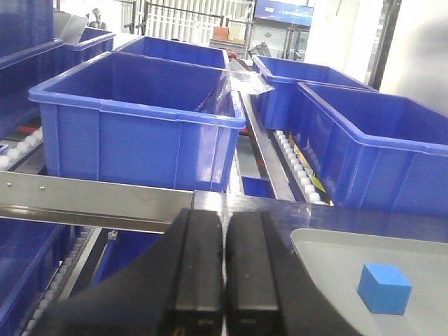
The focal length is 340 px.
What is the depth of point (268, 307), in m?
0.072
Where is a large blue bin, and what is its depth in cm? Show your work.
Location: (122, 122)
Opposite edges: (41, 109), (238, 130)
Size in pixels = √((238 − 41)² + (130 − 109)²) = 198 px
Physical size ≈ 32.4 cm
Distance = focal length × physical size ÷ size in pixels = 340 × 32.4 ÷ 198 = 55.6 cm
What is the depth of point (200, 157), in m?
0.614
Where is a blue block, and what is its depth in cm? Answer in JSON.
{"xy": [385, 288], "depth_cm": 35.0}
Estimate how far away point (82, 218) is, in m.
0.650
